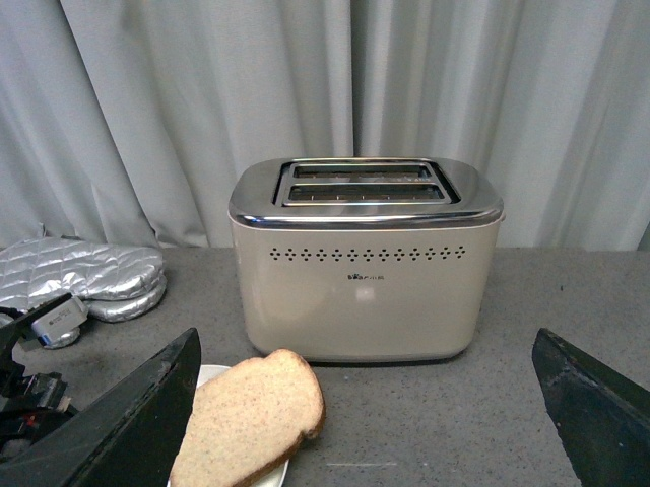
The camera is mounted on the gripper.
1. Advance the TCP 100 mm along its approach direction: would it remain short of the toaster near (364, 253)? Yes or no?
Yes.
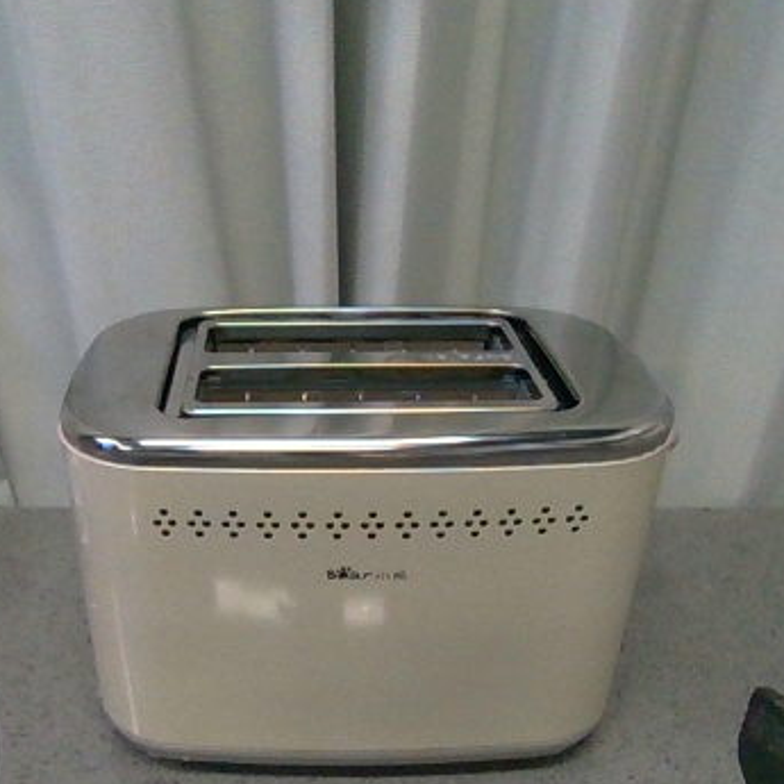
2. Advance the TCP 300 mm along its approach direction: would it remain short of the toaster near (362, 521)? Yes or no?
No.
